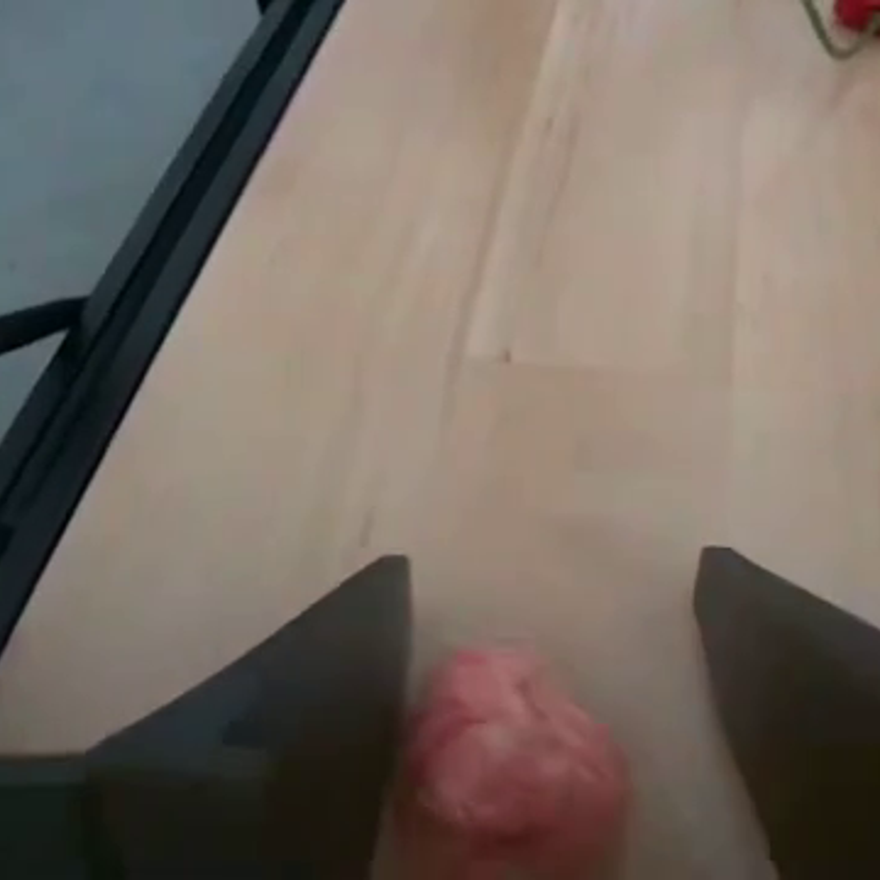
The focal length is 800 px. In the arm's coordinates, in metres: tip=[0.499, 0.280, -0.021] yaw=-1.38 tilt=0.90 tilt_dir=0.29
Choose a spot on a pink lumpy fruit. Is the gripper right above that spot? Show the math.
Pink lumpy fruit: at (509, 756)
Going straight down, the gripper lands at: (565, 578)
Error right in the image ≈ -0.006 m
Error up in the image ≈ -0.026 m
Image right, in the arm's axes = (cos(yaw), sin(yaw)) = (cos(-1.38), sin(-1.38)) = (0.190, -0.982)
Image up, in the arm's axes = (-sin(yaw), cos(yaw)) = (0.982, 0.190)
Move = error right × image right + error up × image up = -0.006 × (0.190, -0.982) + (-0.026) × (0.982, 0.190) = (-0.027, 0.001) m
New position = tip + move = (0.499, 0.280) + (-0.027, 0.001) = (0.472, 0.281) m
Length of the move = √((-0.027)² + 0.001²) = 0.027 m
Lined up (within 0.02 m)? 0.027 ≥ 0.02, so no
